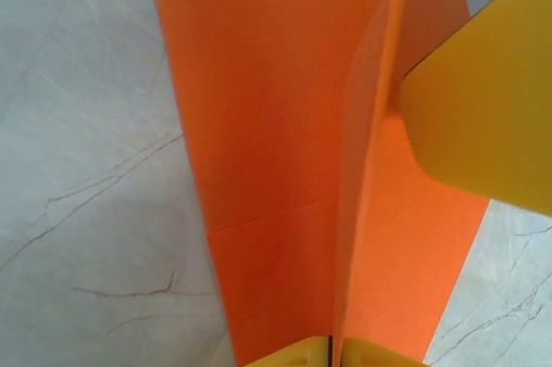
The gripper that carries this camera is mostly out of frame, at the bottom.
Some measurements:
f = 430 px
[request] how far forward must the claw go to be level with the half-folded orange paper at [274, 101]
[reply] 1.3 inches along the approach axis.
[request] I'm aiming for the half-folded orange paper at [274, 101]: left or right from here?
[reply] Left, that's it.
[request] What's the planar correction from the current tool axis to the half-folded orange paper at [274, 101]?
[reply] You'd move 0.6 inches to the left and 1.9 inches up.
